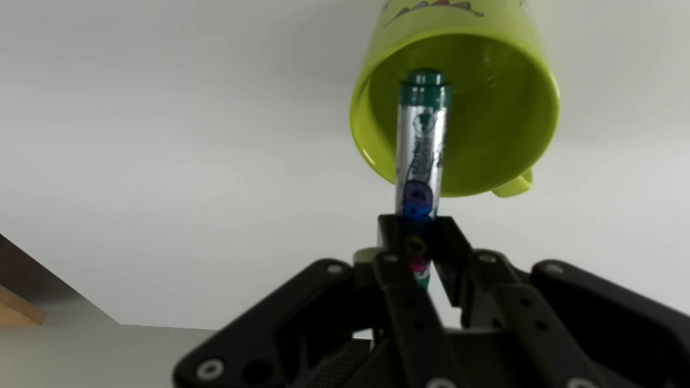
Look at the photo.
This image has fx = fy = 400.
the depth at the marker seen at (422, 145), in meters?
0.148
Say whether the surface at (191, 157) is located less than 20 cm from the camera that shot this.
No.
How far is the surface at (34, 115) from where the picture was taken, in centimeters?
34.7
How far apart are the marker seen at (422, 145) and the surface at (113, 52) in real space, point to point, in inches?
10.0
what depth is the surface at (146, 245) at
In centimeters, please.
48.3
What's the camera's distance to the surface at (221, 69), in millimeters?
280
